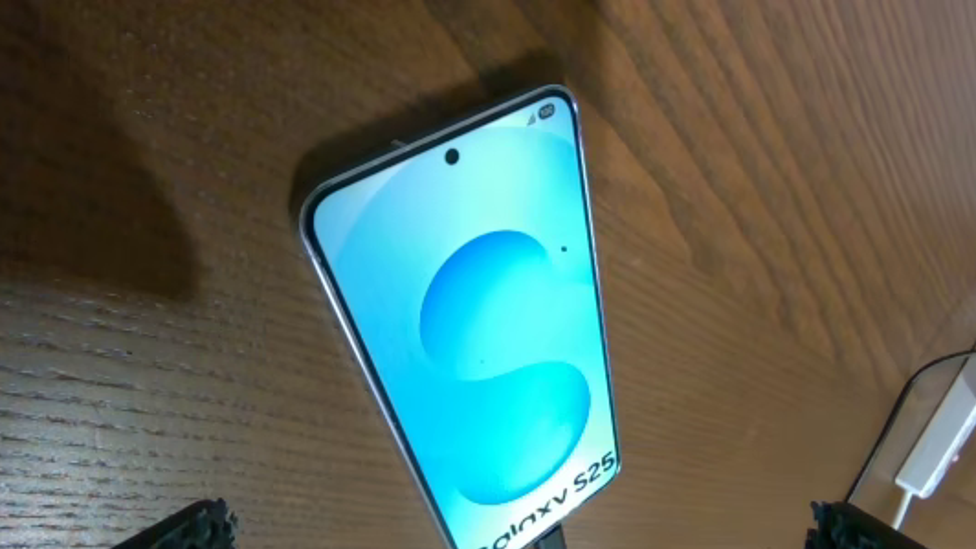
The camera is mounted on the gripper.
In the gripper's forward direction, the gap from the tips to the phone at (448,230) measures 6.0 cm.
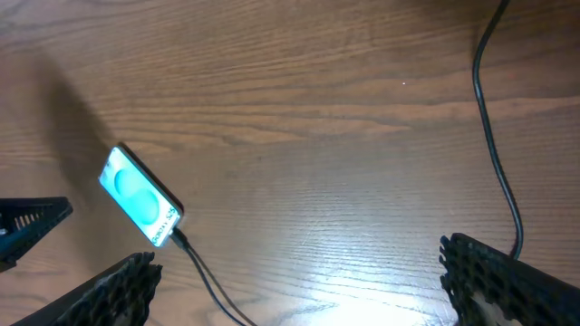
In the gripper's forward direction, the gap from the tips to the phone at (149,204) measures 25.7 cm.
